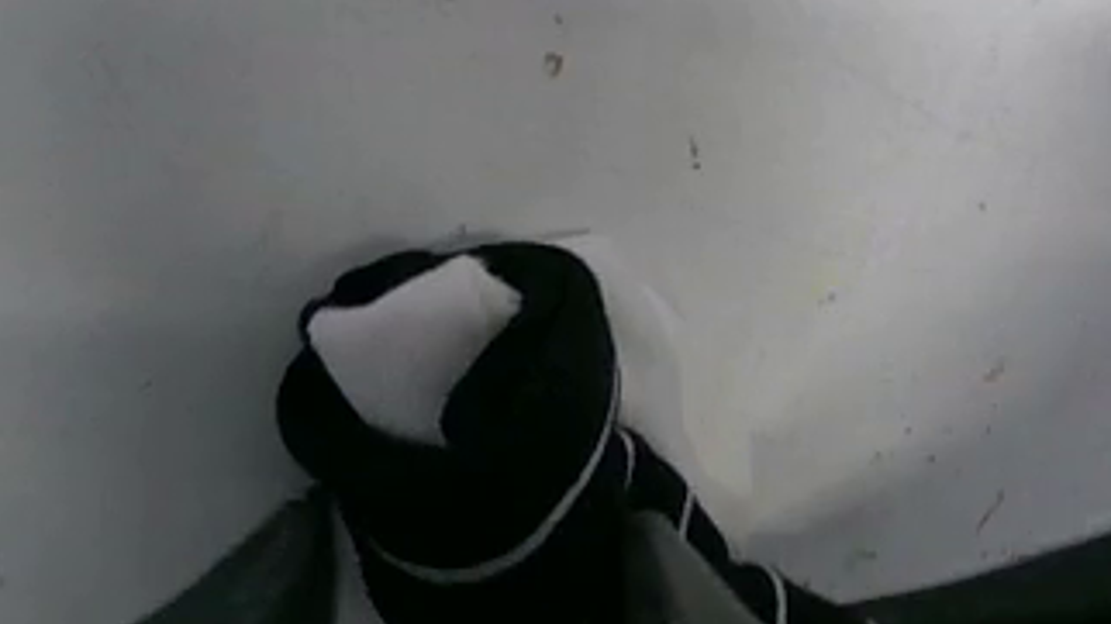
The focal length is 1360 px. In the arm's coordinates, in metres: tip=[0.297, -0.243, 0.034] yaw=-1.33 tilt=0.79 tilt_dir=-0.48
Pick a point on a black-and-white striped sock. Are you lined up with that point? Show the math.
Black-and-white striped sock: at (484, 470)
Where the gripper would land if it went straight down: (476, 537)
Error right in the picture ≈ -0.003 m
Error up in the picture ≈ 0.011 m
Picture right, in the arm's axes = (cos(yaw), sin(yaw)) = (cos(-1.33), sin(-1.33)) = (0.238, -0.971)
Picture up, in the arm's axes = (-sin(yaw), cos(yaw)) = (0.971, 0.238)
Move = error right × picture right + error up × picture up = -0.003 × (0.238, -0.971) + 0.011 × (0.971, 0.238) = (0.010, 0.006) m
Goal = tip + move = (0.297, -0.243) + (0.010, 0.006) = (0.307, -0.237) m
Distance to move = √(0.010² + 0.006²) = 0.012 m
Lined up (within 0.02 m)? 0.012 < 0.02, so yes
